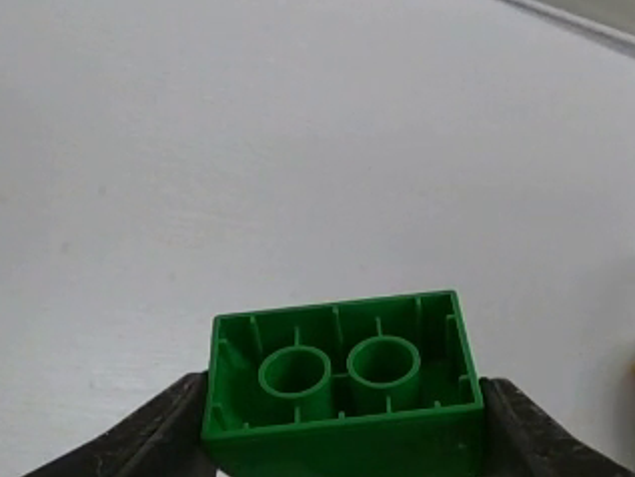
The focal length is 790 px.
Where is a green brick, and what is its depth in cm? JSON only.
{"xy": [337, 397], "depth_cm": 14.7}
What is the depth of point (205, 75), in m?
0.42
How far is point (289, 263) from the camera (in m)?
0.42
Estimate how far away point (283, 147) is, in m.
0.44
